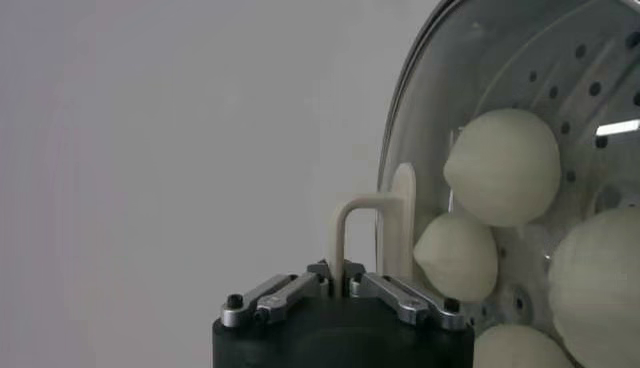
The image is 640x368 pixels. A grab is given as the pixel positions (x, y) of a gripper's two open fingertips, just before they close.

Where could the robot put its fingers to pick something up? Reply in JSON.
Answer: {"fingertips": [[500, 240], [514, 97]]}

